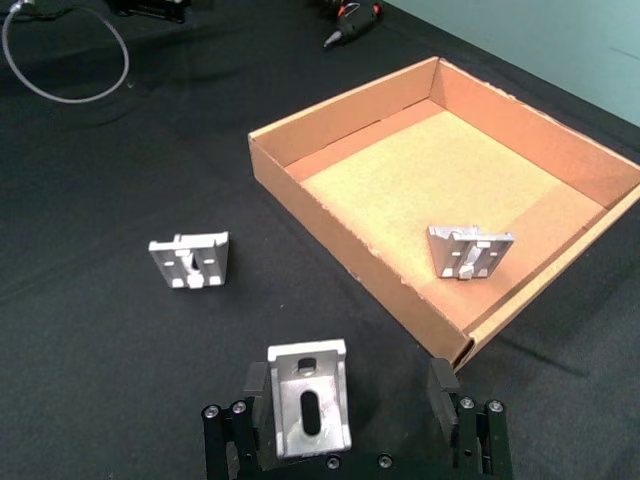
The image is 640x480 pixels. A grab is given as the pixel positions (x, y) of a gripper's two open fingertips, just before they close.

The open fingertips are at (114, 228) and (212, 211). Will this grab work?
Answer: No

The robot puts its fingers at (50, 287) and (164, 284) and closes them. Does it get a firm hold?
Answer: No

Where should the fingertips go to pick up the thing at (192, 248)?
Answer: [[141, 268], [251, 254]]

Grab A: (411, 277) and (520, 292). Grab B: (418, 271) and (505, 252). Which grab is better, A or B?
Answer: B

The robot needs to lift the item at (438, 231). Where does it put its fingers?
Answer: [[403, 264], [523, 260]]

